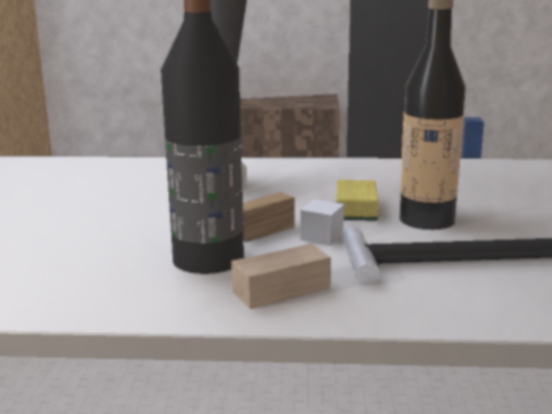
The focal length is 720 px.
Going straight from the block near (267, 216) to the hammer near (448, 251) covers 23.4 centimetres.
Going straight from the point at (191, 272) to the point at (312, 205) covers 18.7 centimetres.
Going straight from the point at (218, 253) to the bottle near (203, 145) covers 13.1 centimetres.
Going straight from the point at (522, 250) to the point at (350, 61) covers 142.6 centimetres.
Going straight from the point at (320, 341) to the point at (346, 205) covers 31.2 centimetres.
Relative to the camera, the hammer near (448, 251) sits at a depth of 85.0 centimetres.
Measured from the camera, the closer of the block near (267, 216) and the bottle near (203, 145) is the bottle.
